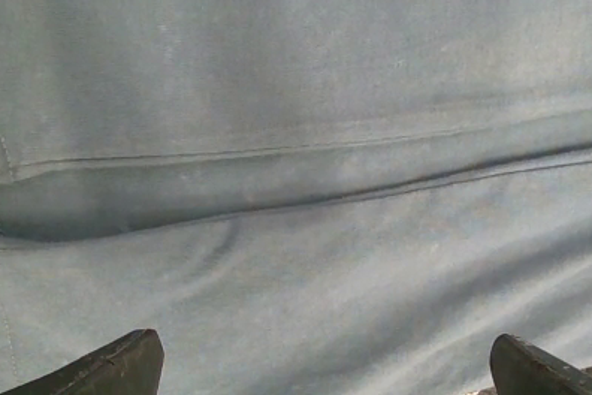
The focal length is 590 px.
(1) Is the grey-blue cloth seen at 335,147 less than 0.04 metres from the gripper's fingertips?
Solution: no
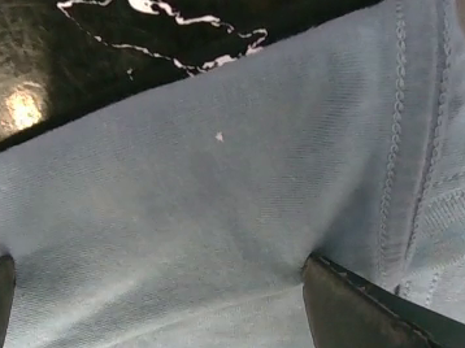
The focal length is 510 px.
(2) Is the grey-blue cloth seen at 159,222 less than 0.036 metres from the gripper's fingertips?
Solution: yes
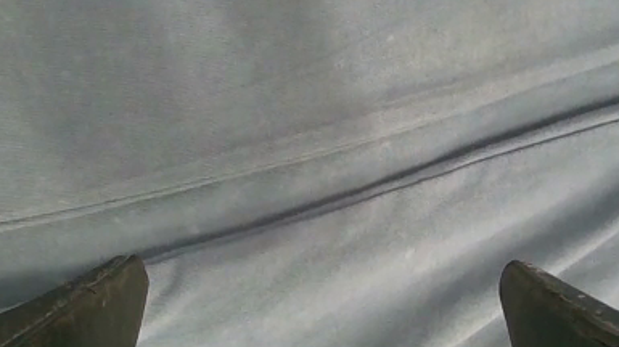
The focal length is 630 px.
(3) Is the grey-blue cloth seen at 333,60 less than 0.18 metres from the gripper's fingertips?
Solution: yes
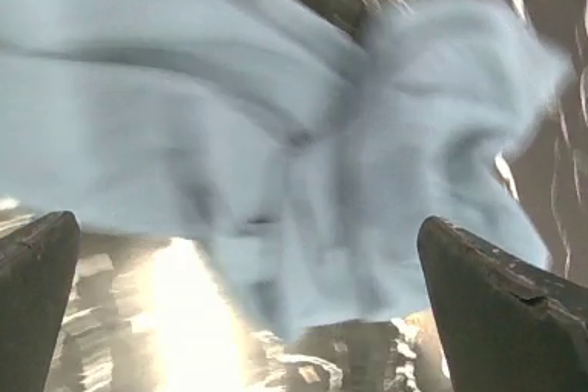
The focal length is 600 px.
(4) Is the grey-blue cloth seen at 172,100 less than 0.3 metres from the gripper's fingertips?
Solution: yes
